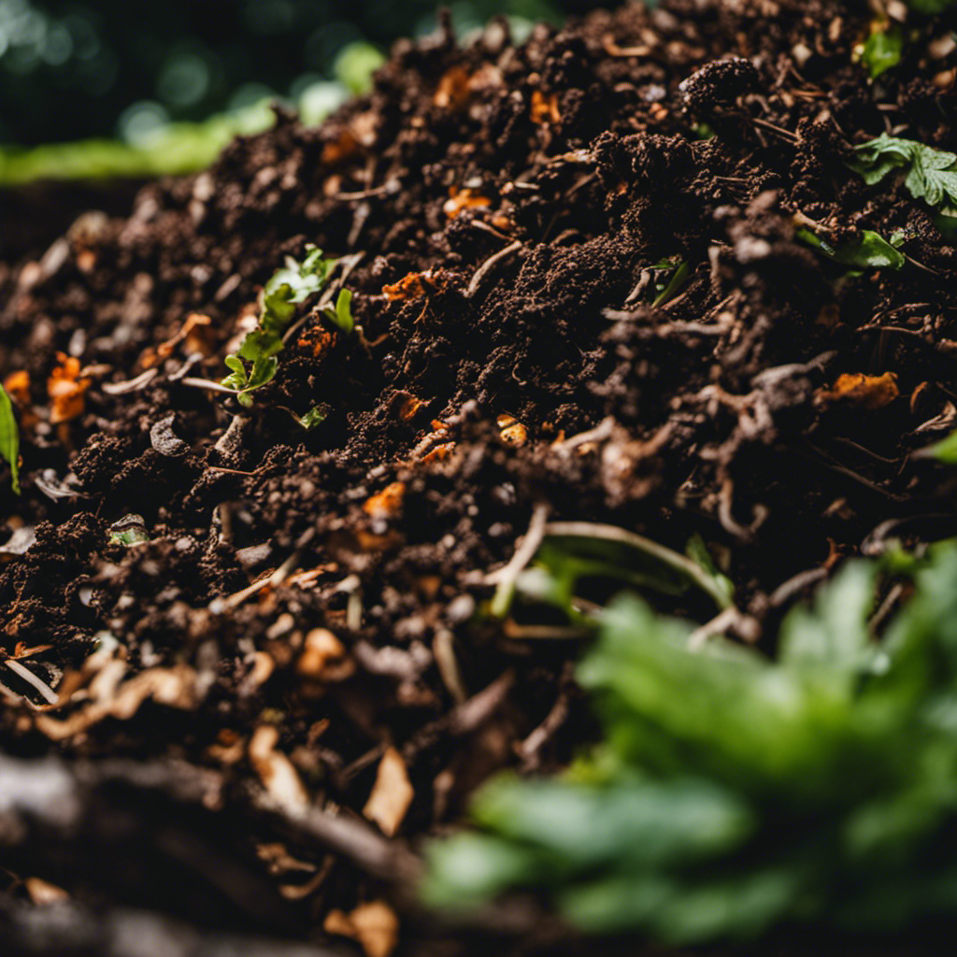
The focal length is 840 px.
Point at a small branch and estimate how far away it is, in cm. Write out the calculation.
Pixel: (490, 266)
Endpoints: (465, 292), (518, 239)
Span in pixels = sqrt((518 - 465)^2 + (292 - 239)^2) = 75 px
Physical span: about 2.6 cm
Depth = focal length * physical span / span in pixels = 840 * 2.6 / 75 = 29.1 cm
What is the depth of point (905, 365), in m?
0.27
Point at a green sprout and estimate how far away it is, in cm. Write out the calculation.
Pixel: (276, 322)
Endpoints: (235, 390), (320, 249)
Span in pixels = sqrt((320 - 235)^2 + (390 - 249)^2) = 165 px
Physical span: about 6.0 cm
Depth = focal length * physical span / span in pixels = 840 * 6.0 / 165 = 30.5 cm
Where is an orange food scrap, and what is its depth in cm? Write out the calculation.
Pixel: (863, 390)
Endpoints: (818, 392), (898, 389)
Span in pixels = sqrt((898 - 818)^2 + (392 - 389)^2) = 80 px
Physical span: about 2.4 cm
Depth = focal length * physical span / span in pixels = 840 * 2.4 / 80 = 25.2 cm
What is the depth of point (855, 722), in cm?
16.5
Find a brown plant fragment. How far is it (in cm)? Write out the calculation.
Pixel: (390, 793)
Endpoints: (385, 834), (394, 749)
Span in pixels = sqrt((394 - 385)^2 + (834 - 749)^2) = 85 px
Physical span: about 2.2 cm
Depth = focal length * physical span / span in pixels = 840 * 2.2 / 85 = 21.7 cm
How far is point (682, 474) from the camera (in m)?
0.25
